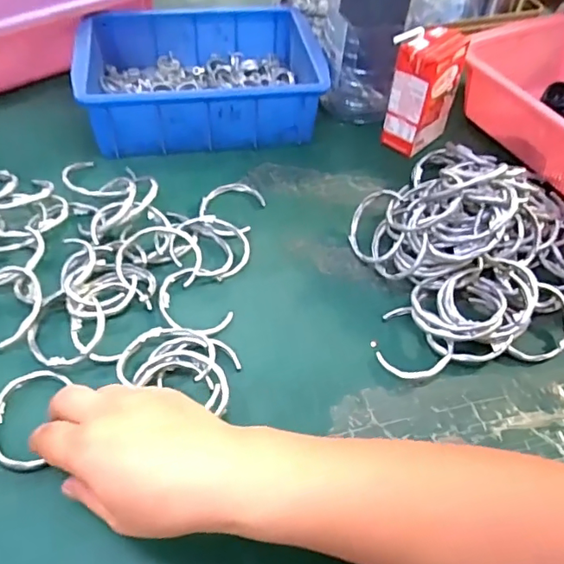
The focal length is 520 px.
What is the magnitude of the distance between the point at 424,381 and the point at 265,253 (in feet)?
0.558

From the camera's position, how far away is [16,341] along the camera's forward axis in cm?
38.4

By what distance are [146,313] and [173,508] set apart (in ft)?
0.621

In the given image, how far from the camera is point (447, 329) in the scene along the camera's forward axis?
0.394 metres

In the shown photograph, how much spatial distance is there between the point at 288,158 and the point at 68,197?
21.8 cm

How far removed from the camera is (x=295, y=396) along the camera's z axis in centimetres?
37.2

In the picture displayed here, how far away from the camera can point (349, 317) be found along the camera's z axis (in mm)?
421

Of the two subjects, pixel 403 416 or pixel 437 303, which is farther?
pixel 437 303

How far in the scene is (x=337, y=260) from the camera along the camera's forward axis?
1.495ft

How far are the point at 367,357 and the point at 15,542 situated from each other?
256 millimetres

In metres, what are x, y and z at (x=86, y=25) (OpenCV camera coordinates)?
(-0.205, -0.269, 0.548)

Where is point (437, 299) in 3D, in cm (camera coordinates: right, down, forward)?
(12.4, 1.4, 41.7)

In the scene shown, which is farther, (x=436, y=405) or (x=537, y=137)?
(x=537, y=137)

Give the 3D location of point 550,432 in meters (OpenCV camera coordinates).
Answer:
(0.188, 0.105, 0.366)

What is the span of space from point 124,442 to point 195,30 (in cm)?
49.8

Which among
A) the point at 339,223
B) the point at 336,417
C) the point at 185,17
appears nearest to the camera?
the point at 336,417

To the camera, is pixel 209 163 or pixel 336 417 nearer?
pixel 336 417

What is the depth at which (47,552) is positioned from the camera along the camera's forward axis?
30.1cm

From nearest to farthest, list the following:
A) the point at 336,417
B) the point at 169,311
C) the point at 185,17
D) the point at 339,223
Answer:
the point at 336,417
the point at 169,311
the point at 339,223
the point at 185,17

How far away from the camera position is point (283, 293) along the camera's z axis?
43.1cm

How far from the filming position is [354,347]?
1.318ft

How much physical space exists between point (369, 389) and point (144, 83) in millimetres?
433

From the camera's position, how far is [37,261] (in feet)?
1.374
